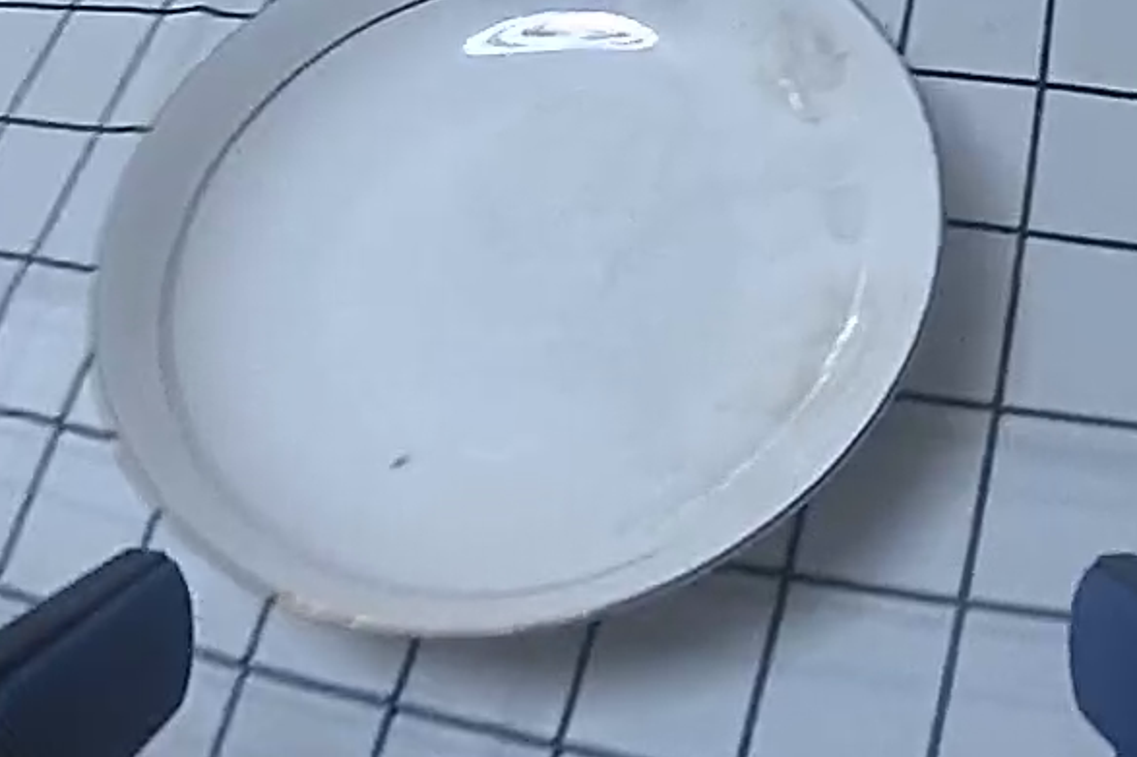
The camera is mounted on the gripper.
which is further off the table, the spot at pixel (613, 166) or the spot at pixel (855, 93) spot at pixel (855, 93)
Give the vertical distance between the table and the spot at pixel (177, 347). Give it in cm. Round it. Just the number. 2
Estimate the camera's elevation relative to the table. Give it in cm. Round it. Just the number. 30
